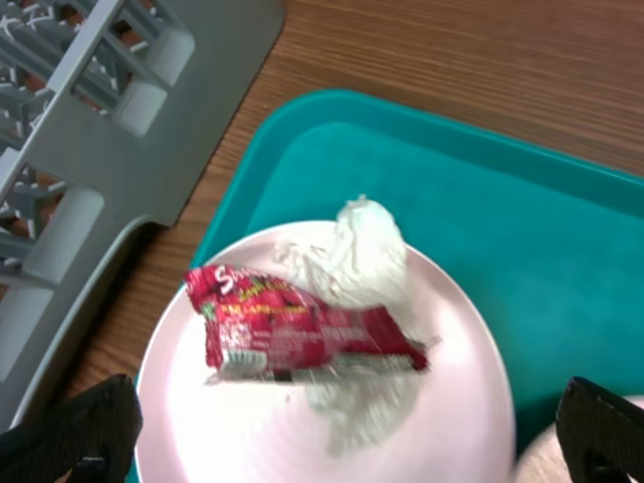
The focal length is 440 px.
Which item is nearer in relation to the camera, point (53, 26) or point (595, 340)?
point (595, 340)

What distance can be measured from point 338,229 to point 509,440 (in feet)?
0.406

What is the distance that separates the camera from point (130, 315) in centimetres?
27.5

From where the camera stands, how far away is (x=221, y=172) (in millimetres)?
284

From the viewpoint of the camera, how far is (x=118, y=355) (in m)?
0.271

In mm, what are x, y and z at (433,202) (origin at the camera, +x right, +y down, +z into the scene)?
(62, -22, 240)

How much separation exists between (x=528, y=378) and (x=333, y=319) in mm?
108

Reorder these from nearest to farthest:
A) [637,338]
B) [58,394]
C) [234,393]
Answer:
[637,338], [234,393], [58,394]

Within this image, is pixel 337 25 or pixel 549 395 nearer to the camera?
pixel 549 395

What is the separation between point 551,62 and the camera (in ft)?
0.805

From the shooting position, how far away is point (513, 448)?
0.183 m

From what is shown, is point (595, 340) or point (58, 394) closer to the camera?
point (595, 340)

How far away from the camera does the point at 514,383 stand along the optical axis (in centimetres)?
20.9

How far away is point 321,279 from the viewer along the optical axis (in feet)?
0.767

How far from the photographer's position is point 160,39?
0.738 feet

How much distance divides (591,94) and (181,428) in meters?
0.290

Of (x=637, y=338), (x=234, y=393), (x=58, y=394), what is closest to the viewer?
(x=637, y=338)

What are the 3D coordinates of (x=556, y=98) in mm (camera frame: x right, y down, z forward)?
(134, -82, 240)

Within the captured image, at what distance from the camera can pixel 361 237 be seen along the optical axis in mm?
225

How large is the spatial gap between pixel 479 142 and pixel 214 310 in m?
0.164

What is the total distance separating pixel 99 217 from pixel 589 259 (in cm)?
25.0

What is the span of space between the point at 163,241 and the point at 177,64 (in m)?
0.107

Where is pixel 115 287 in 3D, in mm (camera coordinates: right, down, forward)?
(-128, 29, 281)
